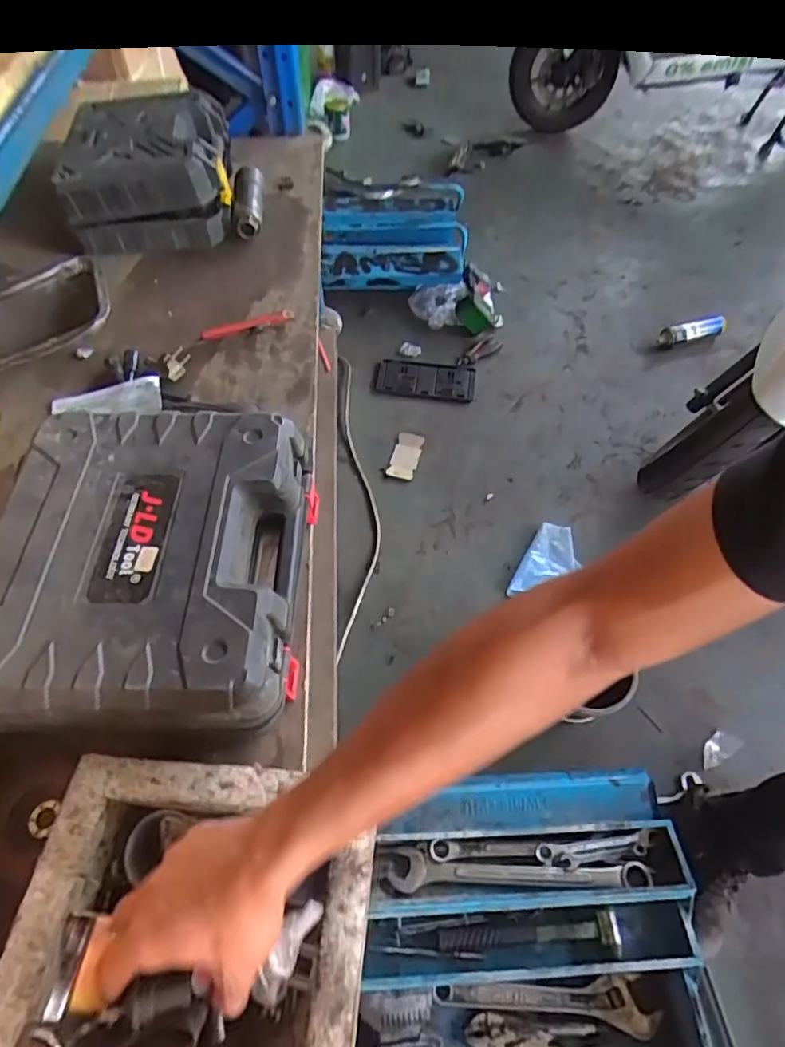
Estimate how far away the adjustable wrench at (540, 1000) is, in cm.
89.8
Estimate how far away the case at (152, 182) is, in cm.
91.3
